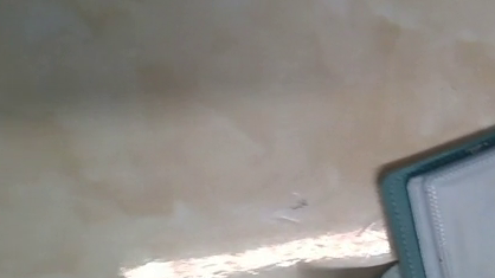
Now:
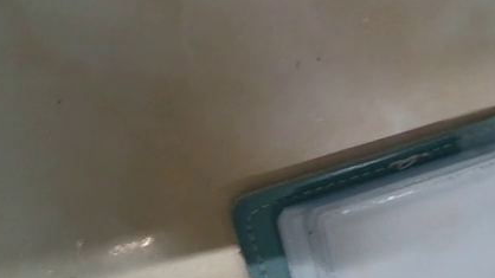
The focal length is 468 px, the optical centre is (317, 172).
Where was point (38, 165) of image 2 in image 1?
[306, 128]
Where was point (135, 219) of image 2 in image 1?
[345, 167]
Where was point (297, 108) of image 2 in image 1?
[438, 112]
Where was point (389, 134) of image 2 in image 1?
[483, 133]
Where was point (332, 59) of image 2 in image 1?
[459, 87]
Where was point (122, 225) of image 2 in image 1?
[338, 170]
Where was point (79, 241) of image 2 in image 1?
[314, 177]
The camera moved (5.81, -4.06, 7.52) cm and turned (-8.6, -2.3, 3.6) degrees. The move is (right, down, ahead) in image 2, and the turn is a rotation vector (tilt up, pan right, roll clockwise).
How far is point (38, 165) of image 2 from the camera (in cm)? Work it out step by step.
In image 1: (306, 128)
Lens distortion: small
Without the rotation = (306, 128) rotated by (8.6, 2.3, -3.6) degrees = (320, 56)
Shift in x = 320 - 38 = 282 px
Pixels from centre = 320 - 317 = 3 px
Depth = (focal length × move right - pixels from centre × move ahead) / shift = (468 × 5.81 - 3 × 7.52) / 282 = (2719.08 - 22.56) / 282 = 2696.52 / 282 = 9.6 cm
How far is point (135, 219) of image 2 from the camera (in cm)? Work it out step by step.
In image 1: (345, 167)
Lens distortion: small
Without the rotation = (345, 167) rotated by (8.6, 2.3, -3.6) degrees = (362, 94)
Shift in x = 362 - 135 = 227 px
Pixels from centre = 362 - 317 = 45 px
Depth = (focal length × move right - pixels from centre × move ahead) / shift = (468 × 5.81 - 45 × 7.52) / 227 = (2719.08 - 338.4) / 227 = 2380.68 / 227 = 10.5 cm
